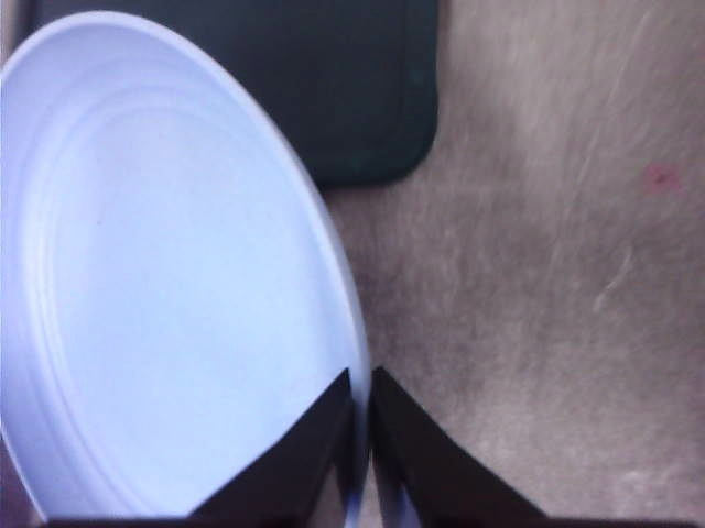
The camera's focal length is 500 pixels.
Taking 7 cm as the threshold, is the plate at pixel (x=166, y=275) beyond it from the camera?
Yes
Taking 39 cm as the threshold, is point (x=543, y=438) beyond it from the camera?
No
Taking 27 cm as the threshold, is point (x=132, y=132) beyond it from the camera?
No
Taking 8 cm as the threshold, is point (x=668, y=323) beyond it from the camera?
Yes
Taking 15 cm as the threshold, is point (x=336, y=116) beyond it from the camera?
Yes
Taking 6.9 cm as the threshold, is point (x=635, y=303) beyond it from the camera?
Yes
